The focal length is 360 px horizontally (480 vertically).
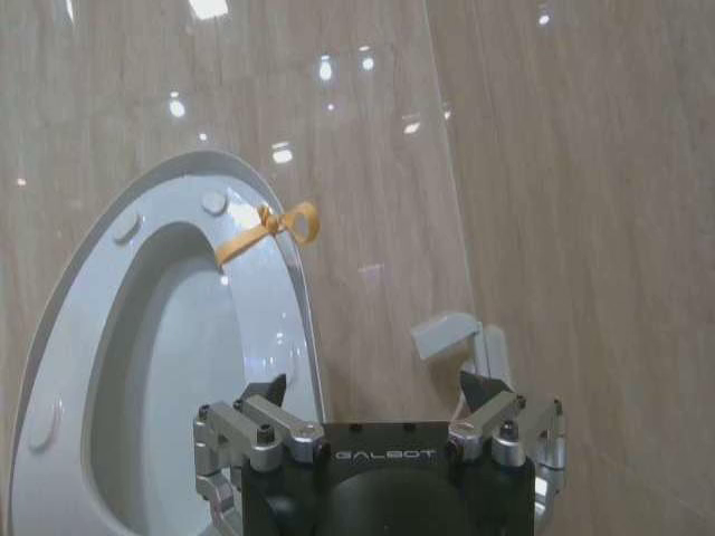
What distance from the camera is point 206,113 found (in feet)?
2.569

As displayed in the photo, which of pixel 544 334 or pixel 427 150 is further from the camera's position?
pixel 427 150

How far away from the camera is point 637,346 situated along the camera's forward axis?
12.64 inches

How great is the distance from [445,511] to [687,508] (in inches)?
12.65

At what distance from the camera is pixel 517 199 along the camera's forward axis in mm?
510

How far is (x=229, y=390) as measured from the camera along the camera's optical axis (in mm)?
446

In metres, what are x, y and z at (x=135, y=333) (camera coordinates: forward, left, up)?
(0.462, 0.287, -0.058)

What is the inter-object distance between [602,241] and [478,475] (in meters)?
0.313

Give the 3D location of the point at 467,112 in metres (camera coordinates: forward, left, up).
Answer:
(0.650, -0.194, 0.218)

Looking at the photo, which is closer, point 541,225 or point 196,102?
point 541,225

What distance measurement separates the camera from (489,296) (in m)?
0.666

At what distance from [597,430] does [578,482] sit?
9.3 centimetres

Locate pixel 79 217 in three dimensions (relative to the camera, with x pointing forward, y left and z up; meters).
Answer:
(0.763, 0.594, 0.090)

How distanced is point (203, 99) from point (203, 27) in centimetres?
13.4

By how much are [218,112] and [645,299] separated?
784 millimetres

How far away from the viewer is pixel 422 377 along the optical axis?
70.3 cm

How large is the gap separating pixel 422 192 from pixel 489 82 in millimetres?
223

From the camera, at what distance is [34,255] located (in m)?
0.773

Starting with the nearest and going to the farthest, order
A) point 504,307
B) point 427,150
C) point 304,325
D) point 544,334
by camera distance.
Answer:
point 304,325
point 544,334
point 504,307
point 427,150

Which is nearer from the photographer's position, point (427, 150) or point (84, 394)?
point (84, 394)

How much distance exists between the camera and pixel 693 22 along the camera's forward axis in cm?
23.5

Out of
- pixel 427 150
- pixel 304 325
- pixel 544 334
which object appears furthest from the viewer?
pixel 427 150

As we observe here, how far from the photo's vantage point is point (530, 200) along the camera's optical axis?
0.480m
